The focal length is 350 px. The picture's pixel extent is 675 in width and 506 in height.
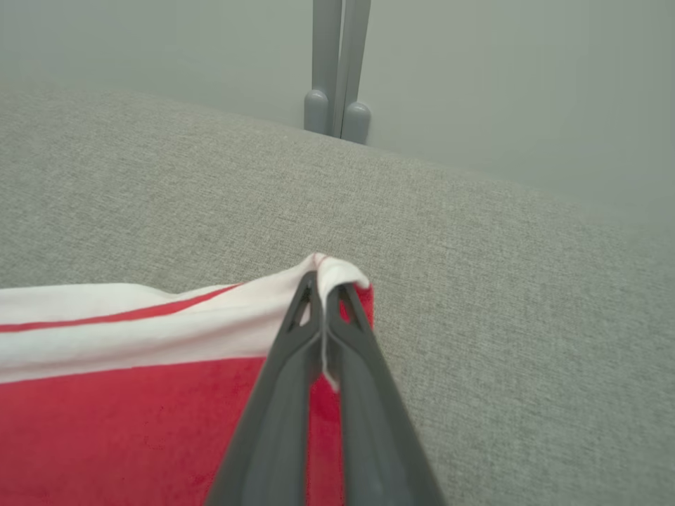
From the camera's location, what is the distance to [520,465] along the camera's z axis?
13.3 centimetres

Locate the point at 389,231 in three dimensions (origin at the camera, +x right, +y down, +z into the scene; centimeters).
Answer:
(2.9, -1.2, 20.1)

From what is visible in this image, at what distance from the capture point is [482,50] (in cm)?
42.9

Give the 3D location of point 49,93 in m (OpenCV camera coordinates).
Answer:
(-0.235, -0.131, 0.261)

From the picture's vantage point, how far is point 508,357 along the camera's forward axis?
0.526 ft

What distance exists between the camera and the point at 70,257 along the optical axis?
0.162 m

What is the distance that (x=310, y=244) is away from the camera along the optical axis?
0.186 m

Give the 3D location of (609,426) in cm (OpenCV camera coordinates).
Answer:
(11.2, 7.1, 14.7)

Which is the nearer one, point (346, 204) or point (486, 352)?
point (486, 352)

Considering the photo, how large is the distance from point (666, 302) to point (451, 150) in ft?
1.275

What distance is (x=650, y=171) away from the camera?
47.9cm

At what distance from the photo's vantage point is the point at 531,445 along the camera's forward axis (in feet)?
0.454

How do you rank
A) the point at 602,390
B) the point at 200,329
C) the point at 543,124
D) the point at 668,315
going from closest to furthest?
the point at 200,329, the point at 602,390, the point at 668,315, the point at 543,124

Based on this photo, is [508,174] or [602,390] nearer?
[602,390]

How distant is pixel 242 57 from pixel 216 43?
4.5 cm

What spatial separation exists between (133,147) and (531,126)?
482mm

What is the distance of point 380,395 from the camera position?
0.212ft

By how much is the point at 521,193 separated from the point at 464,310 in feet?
0.389

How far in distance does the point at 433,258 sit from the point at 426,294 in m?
0.025

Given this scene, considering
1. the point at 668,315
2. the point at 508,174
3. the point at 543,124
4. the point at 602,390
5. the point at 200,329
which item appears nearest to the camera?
the point at 200,329

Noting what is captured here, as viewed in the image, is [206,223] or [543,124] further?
[543,124]

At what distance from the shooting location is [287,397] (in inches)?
2.50

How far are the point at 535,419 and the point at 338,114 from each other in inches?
19.80
